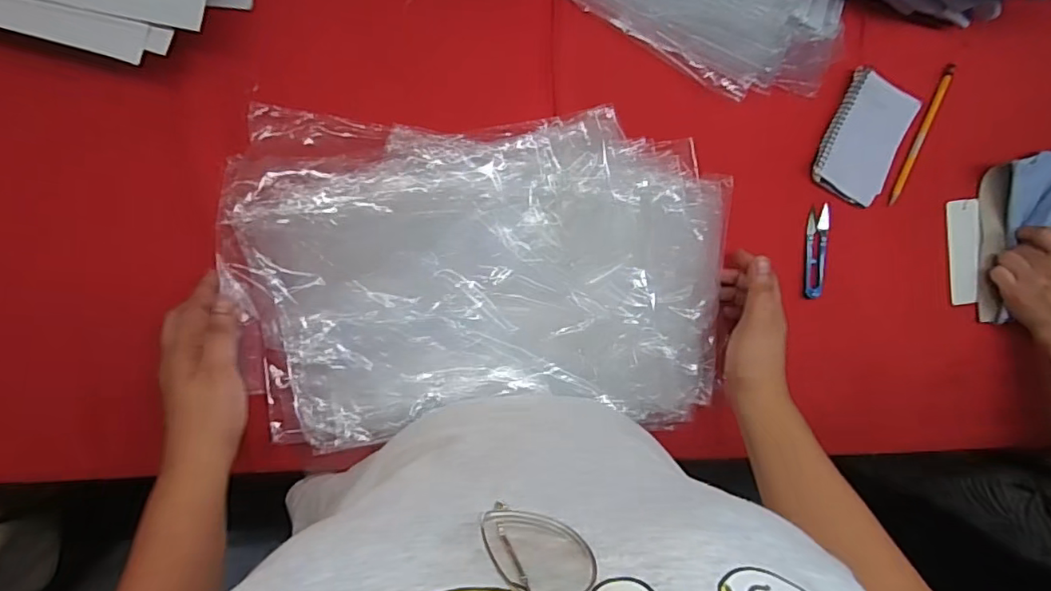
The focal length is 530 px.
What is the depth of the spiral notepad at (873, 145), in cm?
59.0
